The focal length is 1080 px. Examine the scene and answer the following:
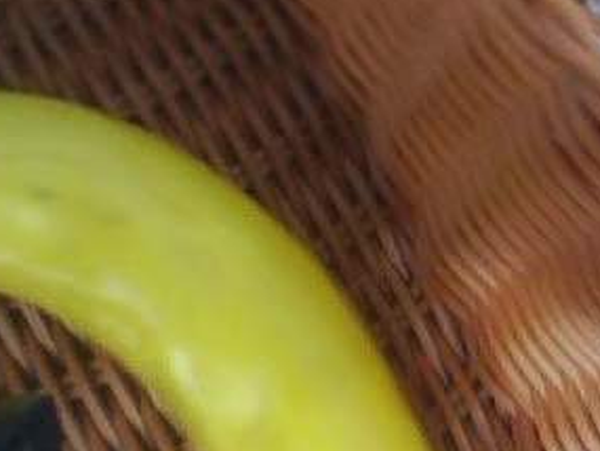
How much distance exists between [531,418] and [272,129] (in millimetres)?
73

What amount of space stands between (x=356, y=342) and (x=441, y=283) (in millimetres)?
24

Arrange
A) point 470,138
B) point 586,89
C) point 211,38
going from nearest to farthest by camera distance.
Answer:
point 586,89 < point 470,138 < point 211,38

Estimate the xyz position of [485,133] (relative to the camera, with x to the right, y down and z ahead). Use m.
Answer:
(0.029, -0.015, 0.170)

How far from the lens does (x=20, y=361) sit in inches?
7.76

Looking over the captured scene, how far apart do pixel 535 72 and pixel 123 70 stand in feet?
0.272

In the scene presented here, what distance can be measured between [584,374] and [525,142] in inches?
1.70

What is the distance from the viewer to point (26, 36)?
200mm

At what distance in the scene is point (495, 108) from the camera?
0.539 ft

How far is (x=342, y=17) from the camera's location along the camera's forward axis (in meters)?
0.192

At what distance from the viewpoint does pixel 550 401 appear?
18.9 centimetres

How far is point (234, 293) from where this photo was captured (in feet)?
0.586

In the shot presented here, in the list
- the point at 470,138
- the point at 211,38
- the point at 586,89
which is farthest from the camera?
the point at 211,38

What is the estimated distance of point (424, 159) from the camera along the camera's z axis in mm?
189

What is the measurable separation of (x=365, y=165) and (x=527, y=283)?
43mm

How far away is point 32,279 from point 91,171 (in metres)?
0.019

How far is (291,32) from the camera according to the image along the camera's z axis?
20.5 centimetres

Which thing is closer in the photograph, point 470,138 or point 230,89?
point 470,138

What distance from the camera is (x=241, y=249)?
0.181 m

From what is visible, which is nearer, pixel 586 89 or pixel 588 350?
pixel 586 89

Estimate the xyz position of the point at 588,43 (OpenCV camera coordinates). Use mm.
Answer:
(39, -25, 143)

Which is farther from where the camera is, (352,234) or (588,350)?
(352,234)

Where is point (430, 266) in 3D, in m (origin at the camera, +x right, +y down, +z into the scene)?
(0.024, 0.008, 0.201)
